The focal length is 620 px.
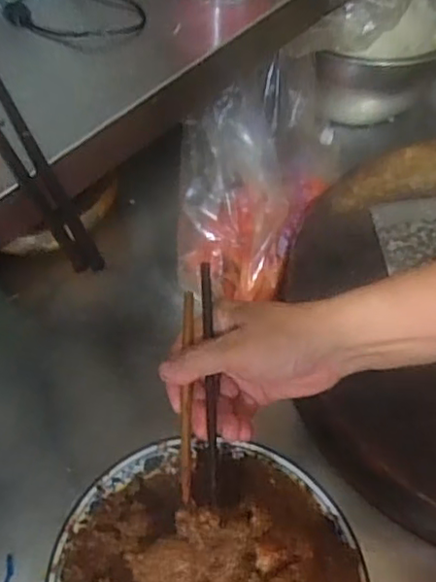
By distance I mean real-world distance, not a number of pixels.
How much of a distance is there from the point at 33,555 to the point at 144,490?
0.122 metres

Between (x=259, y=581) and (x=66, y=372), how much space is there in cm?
30.2

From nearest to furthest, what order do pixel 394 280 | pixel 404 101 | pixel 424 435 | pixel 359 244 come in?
pixel 394 280
pixel 424 435
pixel 359 244
pixel 404 101

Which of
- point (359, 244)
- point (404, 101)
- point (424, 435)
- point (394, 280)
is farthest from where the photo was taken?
point (404, 101)

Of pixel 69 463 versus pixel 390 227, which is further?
pixel 390 227

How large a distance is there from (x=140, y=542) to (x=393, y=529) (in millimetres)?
231

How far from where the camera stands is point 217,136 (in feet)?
1.876

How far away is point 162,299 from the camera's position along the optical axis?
0.660 m

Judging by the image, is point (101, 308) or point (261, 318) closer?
point (261, 318)

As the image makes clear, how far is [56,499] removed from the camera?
1.781ft

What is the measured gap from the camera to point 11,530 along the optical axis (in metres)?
0.530

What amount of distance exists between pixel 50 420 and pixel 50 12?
360 mm

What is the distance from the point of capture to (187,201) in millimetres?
603

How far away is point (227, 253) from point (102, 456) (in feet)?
0.746

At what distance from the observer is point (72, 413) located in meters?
0.590

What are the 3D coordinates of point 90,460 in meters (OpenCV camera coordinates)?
(-0.115, 0.153, 0.562)

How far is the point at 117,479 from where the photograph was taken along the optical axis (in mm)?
483

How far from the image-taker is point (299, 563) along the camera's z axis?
419 mm

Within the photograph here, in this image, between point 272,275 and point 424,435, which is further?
point 272,275

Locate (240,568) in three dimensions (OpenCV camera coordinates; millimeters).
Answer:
(13, 172, 394)

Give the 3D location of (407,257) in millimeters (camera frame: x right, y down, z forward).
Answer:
(180, -32, 611)

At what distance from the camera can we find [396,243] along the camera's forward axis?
2.030ft

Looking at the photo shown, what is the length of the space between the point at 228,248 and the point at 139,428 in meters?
0.194
